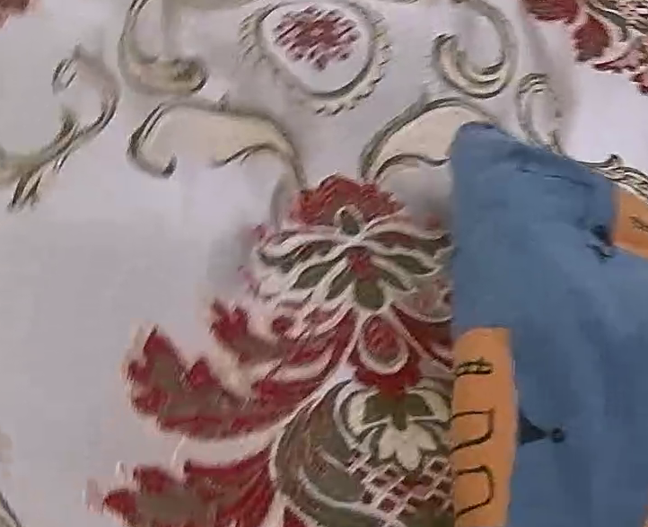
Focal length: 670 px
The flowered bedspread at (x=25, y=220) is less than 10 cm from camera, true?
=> no
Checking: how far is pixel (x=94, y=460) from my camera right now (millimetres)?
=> Relative to the camera, pixel (x=94, y=460) sits at a depth of 167 mm.
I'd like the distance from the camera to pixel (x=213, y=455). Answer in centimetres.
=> The distance between the lens and pixel (x=213, y=455) is 17.3 cm.
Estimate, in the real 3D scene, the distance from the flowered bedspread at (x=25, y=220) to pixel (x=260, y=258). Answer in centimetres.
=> The flowered bedspread at (x=25, y=220) and pixel (x=260, y=258) sit about 8.5 cm from each other.
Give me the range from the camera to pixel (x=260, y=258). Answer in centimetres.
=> The camera is separated from pixel (x=260, y=258) by 22.9 cm.
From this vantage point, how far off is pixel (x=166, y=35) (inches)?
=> The depth of pixel (x=166, y=35) is 11.2 in.
